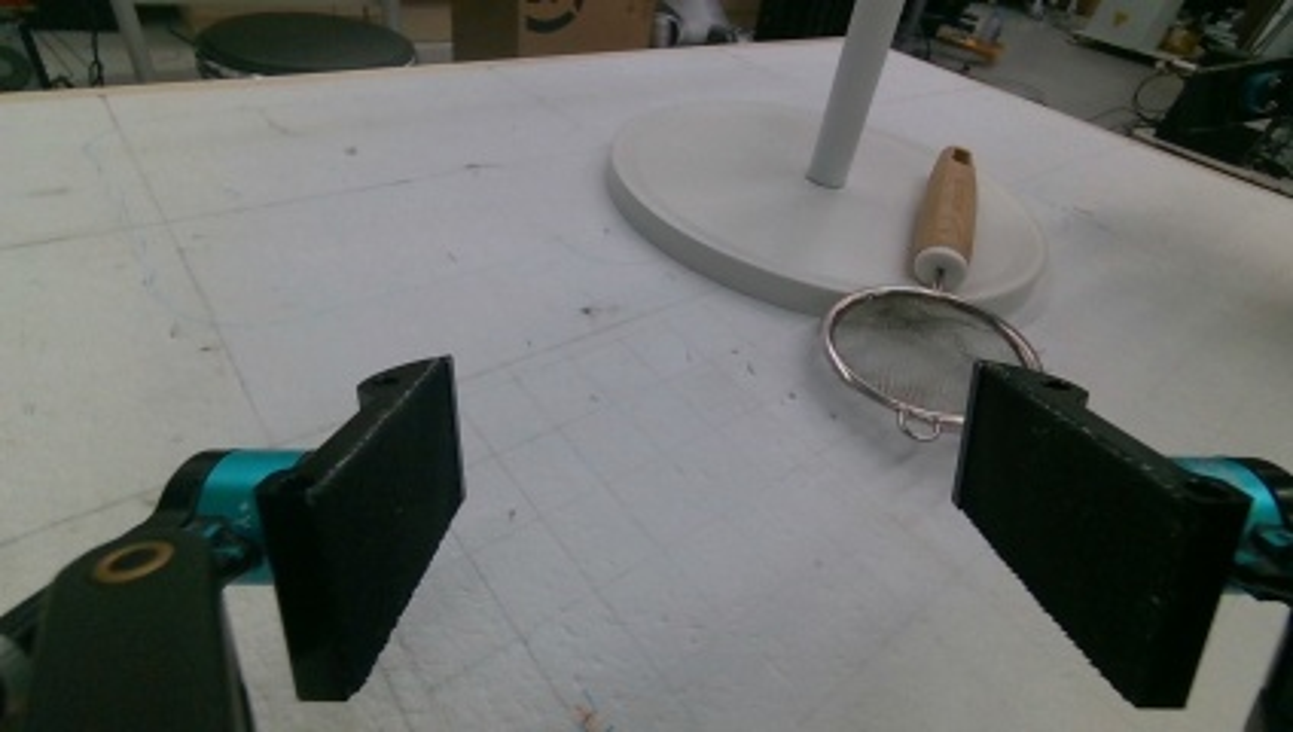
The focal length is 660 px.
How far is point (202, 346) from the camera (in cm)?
19.0
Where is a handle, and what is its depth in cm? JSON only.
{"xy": [943, 221], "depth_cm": 27.1}
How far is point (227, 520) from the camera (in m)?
0.07
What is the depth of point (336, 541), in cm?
6.7
